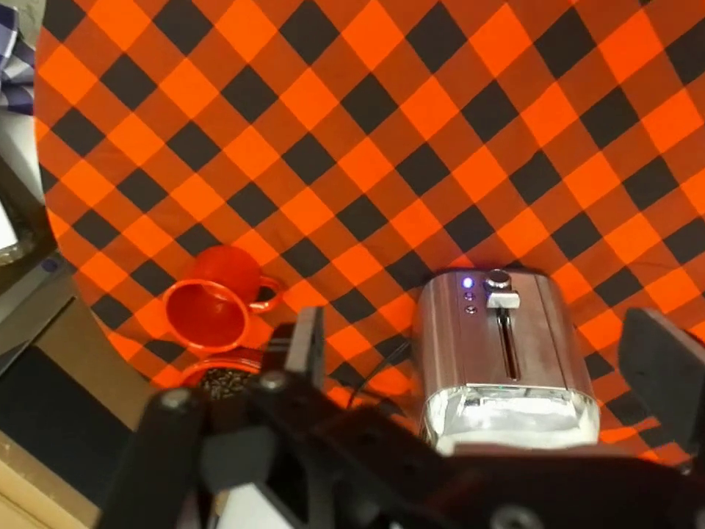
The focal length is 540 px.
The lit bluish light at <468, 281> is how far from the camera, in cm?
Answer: ~53.1 cm.
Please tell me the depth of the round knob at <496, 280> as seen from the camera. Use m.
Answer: ~0.519 m.
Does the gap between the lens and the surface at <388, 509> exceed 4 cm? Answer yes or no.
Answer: Yes.
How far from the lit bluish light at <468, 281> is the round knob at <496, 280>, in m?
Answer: ~0.028 m.
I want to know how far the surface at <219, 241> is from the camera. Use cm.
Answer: ~59.6 cm.
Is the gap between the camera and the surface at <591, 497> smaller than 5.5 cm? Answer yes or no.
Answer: No.
